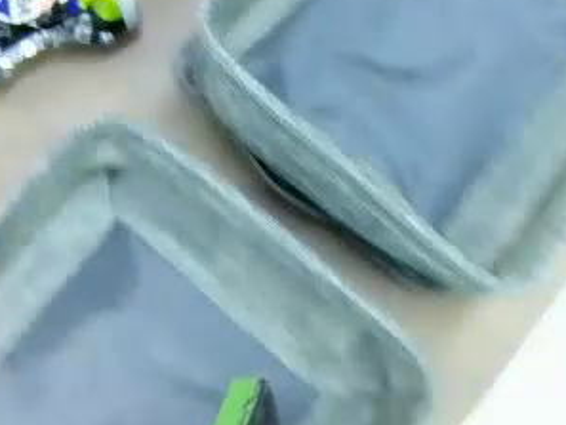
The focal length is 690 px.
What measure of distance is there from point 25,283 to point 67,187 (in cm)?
6.2

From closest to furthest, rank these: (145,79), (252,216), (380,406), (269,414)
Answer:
(269,414)
(252,216)
(380,406)
(145,79)

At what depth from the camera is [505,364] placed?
41.2 centimetres

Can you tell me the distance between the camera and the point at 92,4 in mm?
367

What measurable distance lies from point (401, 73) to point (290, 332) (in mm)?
176

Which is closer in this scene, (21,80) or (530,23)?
(21,80)

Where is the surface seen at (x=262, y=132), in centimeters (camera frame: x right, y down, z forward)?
(-1.0, -3.9, 33.3)

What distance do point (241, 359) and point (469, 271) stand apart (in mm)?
139

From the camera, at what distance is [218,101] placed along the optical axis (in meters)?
0.342

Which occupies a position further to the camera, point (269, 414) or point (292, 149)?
point (292, 149)

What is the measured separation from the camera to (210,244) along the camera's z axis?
375mm

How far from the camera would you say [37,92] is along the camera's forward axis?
1.312 feet

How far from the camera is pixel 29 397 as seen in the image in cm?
36.3

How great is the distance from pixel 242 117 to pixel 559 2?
0.267 m

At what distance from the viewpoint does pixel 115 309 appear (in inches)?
14.83

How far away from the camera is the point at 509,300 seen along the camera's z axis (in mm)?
419

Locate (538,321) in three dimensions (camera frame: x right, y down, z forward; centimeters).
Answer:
(16.3, 7.1, 41.9)

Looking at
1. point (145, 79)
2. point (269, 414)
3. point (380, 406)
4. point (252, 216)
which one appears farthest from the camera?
point (145, 79)

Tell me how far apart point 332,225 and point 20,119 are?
0.200 meters

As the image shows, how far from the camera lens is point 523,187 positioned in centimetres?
41.0

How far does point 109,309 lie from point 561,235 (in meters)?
0.247

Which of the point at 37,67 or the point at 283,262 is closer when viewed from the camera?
the point at 283,262

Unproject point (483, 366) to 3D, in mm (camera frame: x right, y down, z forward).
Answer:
(123, 97, 409)
